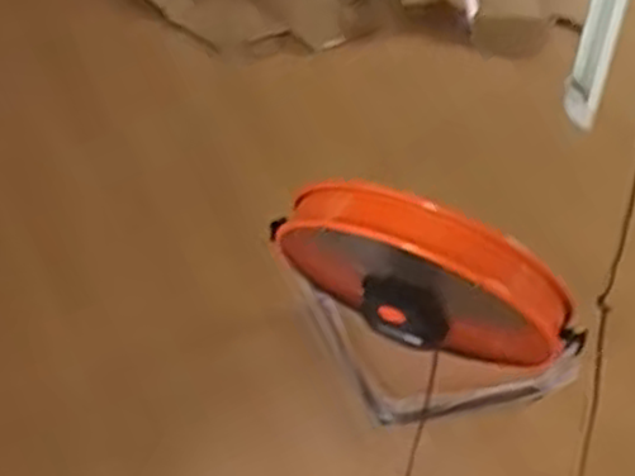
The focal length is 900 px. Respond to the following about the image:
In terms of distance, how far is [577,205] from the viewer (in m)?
2.530

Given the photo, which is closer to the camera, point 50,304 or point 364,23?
point 50,304

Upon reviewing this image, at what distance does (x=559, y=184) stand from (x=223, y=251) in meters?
0.984

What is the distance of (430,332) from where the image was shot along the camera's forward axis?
155.3cm

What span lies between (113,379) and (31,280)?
308 millimetres

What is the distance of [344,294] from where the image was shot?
1.655m

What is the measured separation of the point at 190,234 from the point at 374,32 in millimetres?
835

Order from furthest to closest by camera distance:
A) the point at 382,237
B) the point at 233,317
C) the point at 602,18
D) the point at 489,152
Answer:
the point at 489,152 → the point at 233,317 → the point at 382,237 → the point at 602,18

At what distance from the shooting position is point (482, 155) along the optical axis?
2.462m

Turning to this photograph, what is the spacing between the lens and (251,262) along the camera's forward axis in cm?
213.4

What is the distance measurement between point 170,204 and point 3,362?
0.559m

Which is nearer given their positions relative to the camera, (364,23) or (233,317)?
(233,317)

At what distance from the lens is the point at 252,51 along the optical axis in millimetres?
2506

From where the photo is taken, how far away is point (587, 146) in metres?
2.459

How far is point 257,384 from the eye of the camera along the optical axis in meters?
2.077

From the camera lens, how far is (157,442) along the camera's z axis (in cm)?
215.1

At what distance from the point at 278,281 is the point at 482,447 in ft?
2.135

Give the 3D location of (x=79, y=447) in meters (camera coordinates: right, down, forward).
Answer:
(-0.577, 0.509, 2.213)

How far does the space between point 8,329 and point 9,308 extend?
0.052 metres

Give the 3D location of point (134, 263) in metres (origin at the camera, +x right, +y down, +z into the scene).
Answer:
(-0.440, 0.063, 2.195)

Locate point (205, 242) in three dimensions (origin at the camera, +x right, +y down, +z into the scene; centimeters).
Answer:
(-26.5, 1.1, 215.9)

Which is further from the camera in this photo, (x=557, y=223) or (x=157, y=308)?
(x=557, y=223)

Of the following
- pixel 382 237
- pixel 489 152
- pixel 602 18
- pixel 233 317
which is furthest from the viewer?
pixel 489 152
